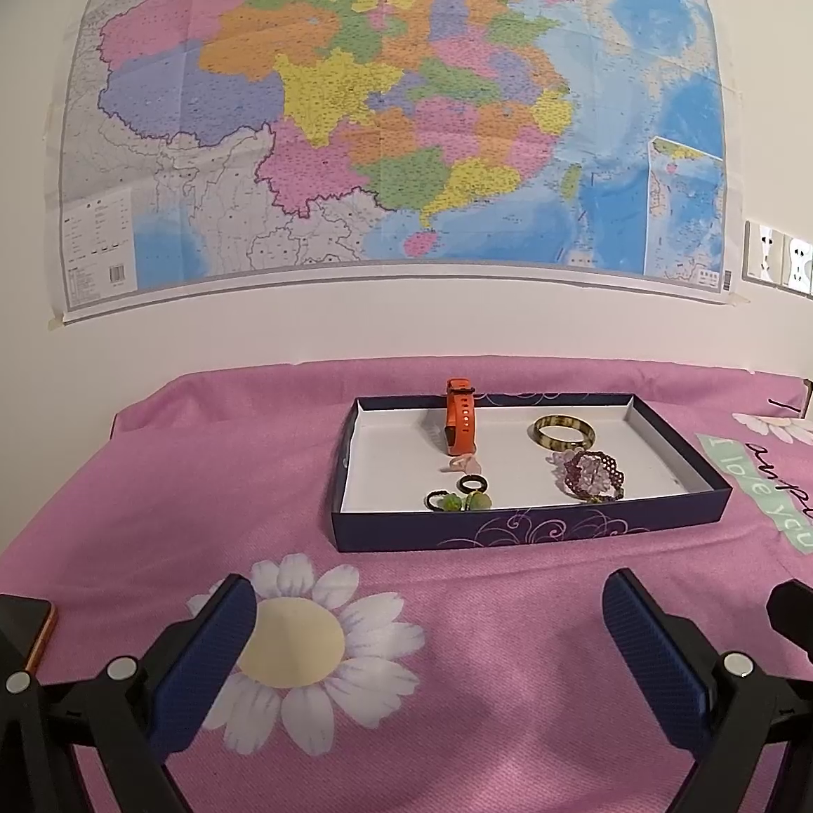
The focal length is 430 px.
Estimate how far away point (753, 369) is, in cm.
52.5
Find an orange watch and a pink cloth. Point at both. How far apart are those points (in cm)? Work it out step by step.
Orange watch: at (461, 407), depth ≈ 34.8 cm
Pink cloth: at (512, 784), depth ≈ 13.9 cm
Offset across the image ≈ 17.6 cm
Depth offset = 34.8 - 13.9 = 20.9 cm
Straight-line distance = sqrt(offset across the image^2 + depth offset^2) = sqrt(17.6^2 + 20.9^2) = 27.3 cm
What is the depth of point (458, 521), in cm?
26.4
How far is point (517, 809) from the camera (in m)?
0.13
